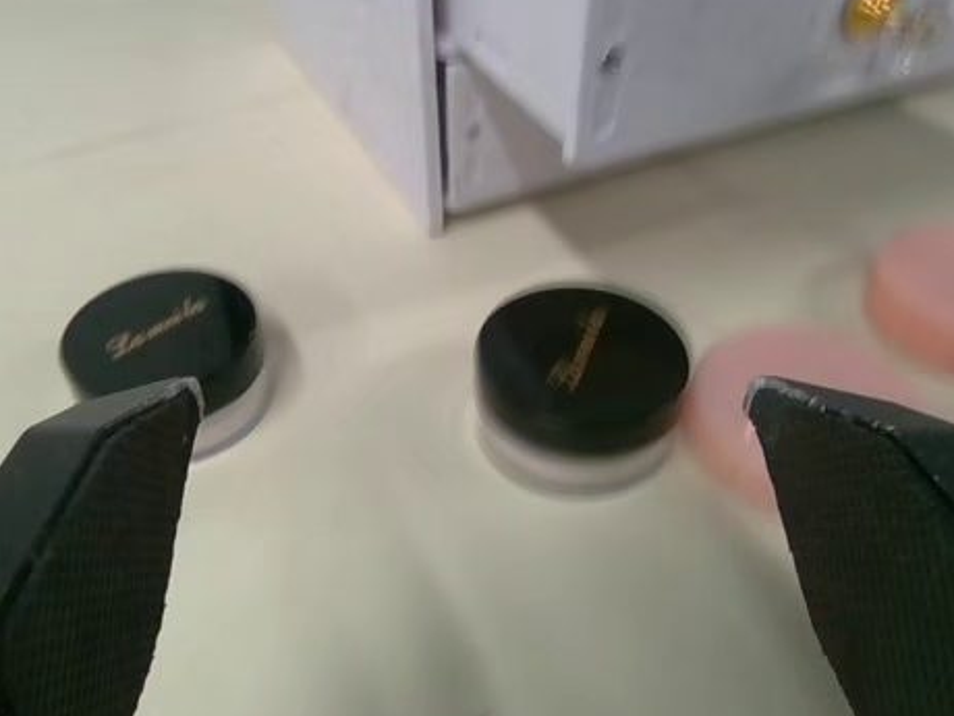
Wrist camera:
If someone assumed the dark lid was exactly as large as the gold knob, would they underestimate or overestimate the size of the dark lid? Underestimate
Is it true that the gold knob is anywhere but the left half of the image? Yes
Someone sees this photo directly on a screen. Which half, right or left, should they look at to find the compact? Left
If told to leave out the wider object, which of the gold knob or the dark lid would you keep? The gold knob
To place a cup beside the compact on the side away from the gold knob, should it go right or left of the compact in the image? Left
